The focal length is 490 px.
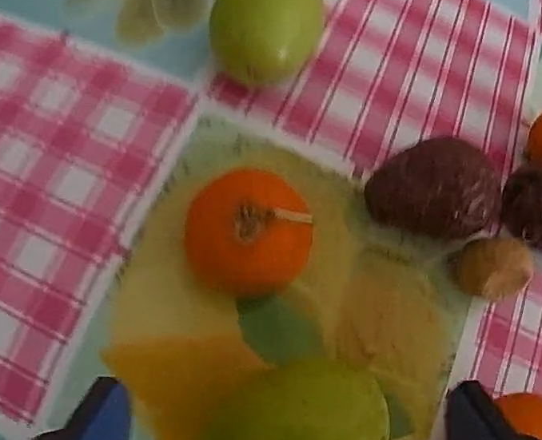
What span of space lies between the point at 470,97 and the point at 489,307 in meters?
0.090

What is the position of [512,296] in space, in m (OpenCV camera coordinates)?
(0.089, 0.028, 0.164)

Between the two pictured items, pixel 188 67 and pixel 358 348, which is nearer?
pixel 358 348

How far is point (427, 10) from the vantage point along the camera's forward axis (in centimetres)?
20.3

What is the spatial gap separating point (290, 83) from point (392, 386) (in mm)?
112

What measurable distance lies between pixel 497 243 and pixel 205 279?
9.4cm

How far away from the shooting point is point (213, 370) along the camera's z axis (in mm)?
138

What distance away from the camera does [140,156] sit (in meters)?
0.157

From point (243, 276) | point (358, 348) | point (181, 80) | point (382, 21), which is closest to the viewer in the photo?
point (243, 276)

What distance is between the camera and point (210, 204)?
0.422 feet

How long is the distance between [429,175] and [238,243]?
0.063m

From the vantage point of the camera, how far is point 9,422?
0.121 meters

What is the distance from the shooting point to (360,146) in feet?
0.566

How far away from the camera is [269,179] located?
13.2 cm

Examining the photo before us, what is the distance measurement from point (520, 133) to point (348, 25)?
0.087 m

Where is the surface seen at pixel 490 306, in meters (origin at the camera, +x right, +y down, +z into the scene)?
(0.079, 0.030, 0.161)

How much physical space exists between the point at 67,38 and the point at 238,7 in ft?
0.231

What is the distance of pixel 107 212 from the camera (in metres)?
0.148

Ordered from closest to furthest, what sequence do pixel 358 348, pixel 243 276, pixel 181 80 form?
pixel 243 276 < pixel 358 348 < pixel 181 80

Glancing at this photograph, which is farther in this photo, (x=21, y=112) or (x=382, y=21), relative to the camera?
(x=382, y=21)

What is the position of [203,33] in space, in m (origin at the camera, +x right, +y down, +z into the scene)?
(-0.026, -0.071, 0.177)

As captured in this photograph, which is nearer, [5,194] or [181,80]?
[5,194]

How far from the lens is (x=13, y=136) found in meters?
0.151
